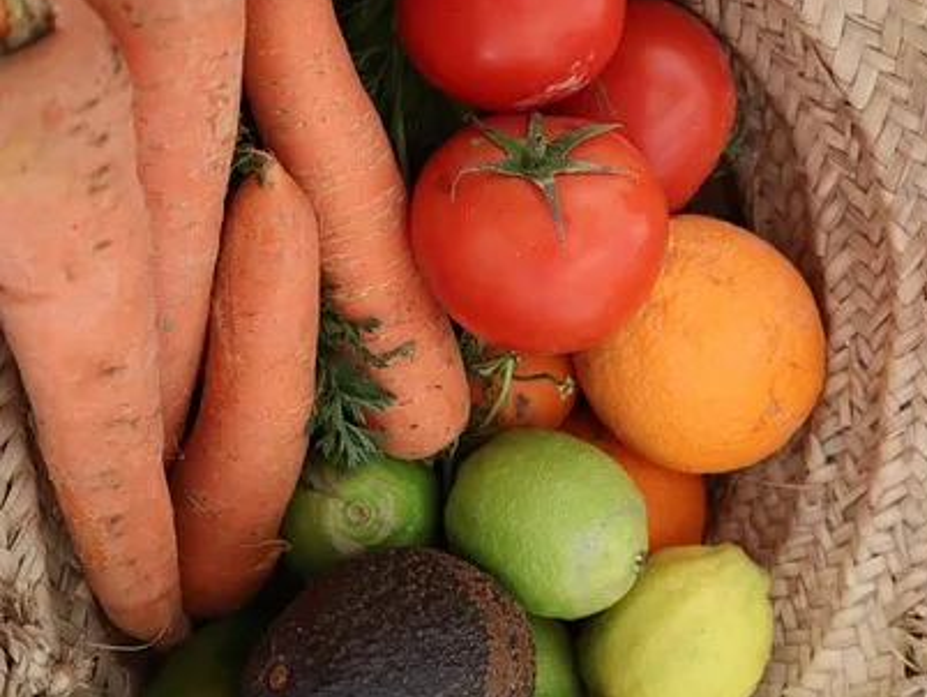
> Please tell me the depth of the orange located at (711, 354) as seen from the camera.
I'd say 0.664 m.
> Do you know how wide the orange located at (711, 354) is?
Just about 0.076 m.
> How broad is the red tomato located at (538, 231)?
The red tomato located at (538, 231): about 0.073 m.
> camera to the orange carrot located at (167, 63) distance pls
About 0.559 m from the camera.
